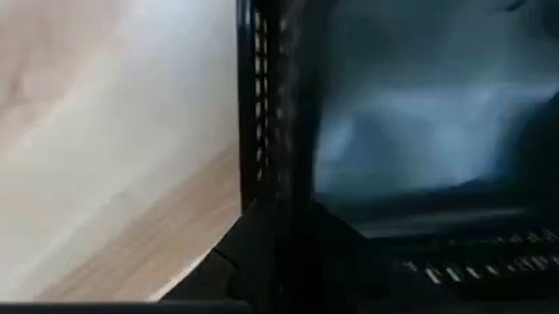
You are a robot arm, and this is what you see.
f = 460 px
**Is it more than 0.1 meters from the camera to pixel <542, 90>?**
yep

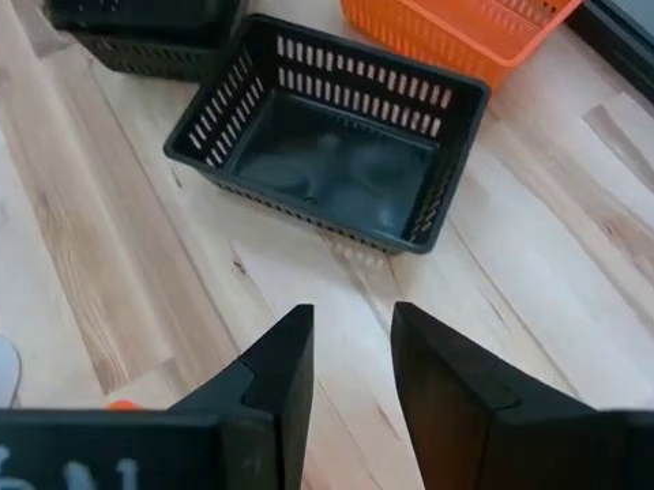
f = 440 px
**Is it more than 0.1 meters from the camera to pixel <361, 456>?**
yep

